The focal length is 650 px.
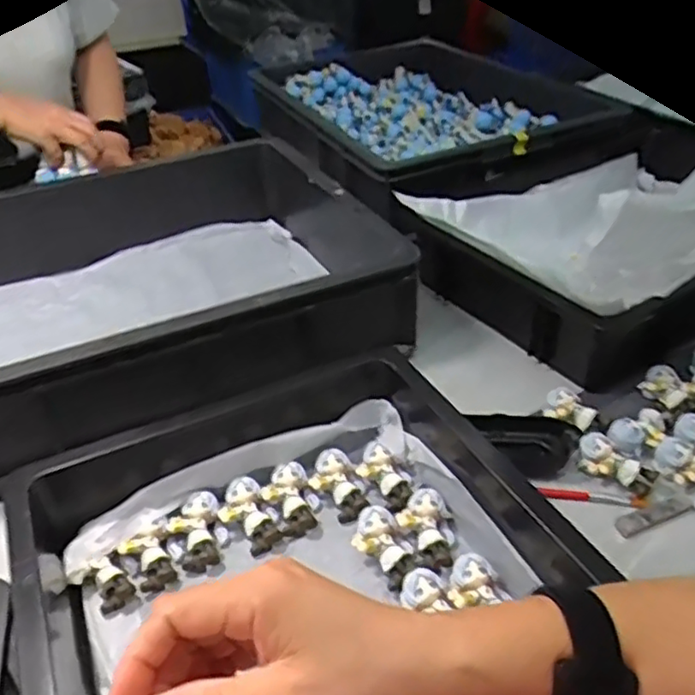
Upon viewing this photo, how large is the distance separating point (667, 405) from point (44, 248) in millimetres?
680

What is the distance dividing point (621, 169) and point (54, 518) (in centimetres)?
65.4

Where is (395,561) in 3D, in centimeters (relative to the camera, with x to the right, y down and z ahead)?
(3.3, 14.9, 45.5)

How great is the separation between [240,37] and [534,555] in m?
1.584

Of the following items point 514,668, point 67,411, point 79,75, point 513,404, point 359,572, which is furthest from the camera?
point 79,75

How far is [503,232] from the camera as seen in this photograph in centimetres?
71.7

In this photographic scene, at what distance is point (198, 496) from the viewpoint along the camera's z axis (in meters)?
0.495

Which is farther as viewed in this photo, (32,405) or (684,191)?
(684,191)

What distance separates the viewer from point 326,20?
1643 mm

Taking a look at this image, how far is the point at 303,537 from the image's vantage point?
1.615 feet

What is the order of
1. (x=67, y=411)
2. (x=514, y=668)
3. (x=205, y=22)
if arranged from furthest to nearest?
(x=205, y=22) > (x=67, y=411) > (x=514, y=668)

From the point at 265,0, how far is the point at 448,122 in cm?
92.6

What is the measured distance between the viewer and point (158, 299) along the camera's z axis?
742 mm

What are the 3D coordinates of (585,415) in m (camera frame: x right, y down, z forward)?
(0.195, 0.056, 0.534)

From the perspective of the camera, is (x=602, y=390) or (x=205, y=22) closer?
(x=602, y=390)

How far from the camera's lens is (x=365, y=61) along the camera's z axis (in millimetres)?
1180

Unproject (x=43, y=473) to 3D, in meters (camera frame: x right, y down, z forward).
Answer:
(-0.206, 0.086, 0.444)

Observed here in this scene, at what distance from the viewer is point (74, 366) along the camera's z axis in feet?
1.669

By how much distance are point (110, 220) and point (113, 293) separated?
0.353 ft

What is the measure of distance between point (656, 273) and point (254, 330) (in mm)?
348

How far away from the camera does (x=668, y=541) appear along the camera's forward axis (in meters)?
0.457

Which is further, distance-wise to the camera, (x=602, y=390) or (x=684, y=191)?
(x=684, y=191)

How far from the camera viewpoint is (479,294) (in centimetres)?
64.5
